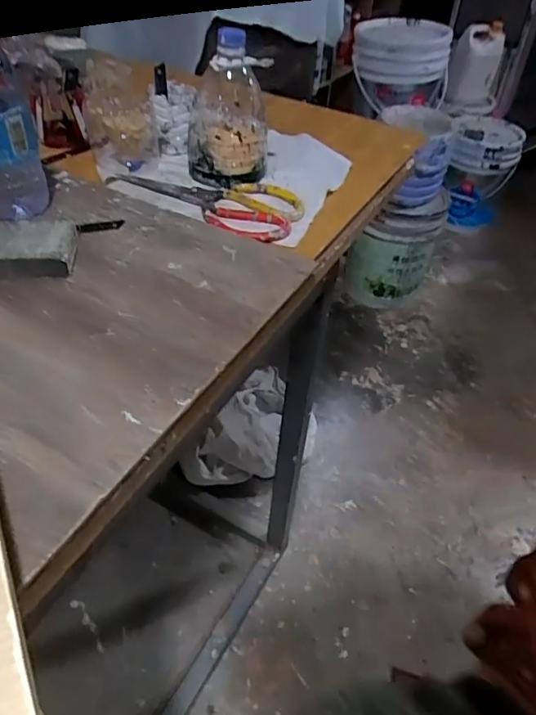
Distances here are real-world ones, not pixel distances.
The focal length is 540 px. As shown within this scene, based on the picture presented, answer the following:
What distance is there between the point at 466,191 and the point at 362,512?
139.1 cm

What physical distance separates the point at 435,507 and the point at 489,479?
16.0cm

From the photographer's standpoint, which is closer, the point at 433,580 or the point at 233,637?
the point at 233,637

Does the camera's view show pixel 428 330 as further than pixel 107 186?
Yes

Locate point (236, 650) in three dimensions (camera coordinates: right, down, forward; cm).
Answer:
(-6.1, 56.8, 104.9)

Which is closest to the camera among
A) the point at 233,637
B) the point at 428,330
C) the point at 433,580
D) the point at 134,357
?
the point at 134,357

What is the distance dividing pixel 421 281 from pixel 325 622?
1131 mm

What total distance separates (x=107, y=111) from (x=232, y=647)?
0.95 metres

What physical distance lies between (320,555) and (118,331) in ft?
3.02

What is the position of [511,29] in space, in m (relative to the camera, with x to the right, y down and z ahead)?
(0.974, -1.310, 2.158)

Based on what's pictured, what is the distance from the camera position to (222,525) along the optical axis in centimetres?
125.6

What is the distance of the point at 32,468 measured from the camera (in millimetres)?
364

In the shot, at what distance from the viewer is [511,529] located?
1260 mm

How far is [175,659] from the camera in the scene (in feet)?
3.46

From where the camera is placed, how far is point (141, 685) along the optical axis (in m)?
1.01

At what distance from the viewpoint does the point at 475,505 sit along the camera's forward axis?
4.271 ft

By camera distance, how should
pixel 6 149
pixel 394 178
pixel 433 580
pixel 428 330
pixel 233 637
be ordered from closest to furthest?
pixel 6 149, pixel 394 178, pixel 233 637, pixel 433 580, pixel 428 330

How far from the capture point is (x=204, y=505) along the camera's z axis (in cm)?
126.9

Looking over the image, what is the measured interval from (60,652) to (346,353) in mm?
1078

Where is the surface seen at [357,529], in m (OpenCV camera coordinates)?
(0.207, 0.399, 1.253)

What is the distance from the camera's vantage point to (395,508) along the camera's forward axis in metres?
1.31

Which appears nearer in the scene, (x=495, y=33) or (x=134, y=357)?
(x=134, y=357)

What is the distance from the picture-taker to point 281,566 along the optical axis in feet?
3.91
